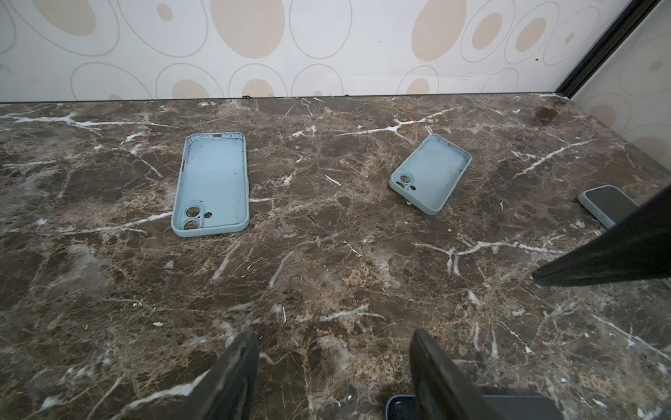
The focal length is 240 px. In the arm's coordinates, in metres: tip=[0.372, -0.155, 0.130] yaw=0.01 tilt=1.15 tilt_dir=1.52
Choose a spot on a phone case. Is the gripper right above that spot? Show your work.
Phone case: pixel (210, 209)
Going straight down, the gripper lands at: (309, 380)
Error right in the image ~ -0.118 m
Error up in the image ~ 0.147 m
Image right, in the arm's axes = (cos(yaw), sin(yaw)) = (cos(0.01), sin(0.01)) = (1.000, 0.010)
Image up, in the arm's axes = (-sin(yaw), cos(yaw)) = (-0.010, 1.000)
Move = error right * image right + error up * image up = -0.118 * (1.000, 0.010) + 0.147 * (-0.010, 1.000) = (-0.119, 0.146) m
Target = tip + move = (0.372, -0.155) + (-0.119, 0.146) = (0.253, -0.009) m
Distance to move = sqrt((-0.119)**2 + 0.146**2) = 0.188 m
Lined up (within 0.02 m)? 0.188 >= 0.02, so no
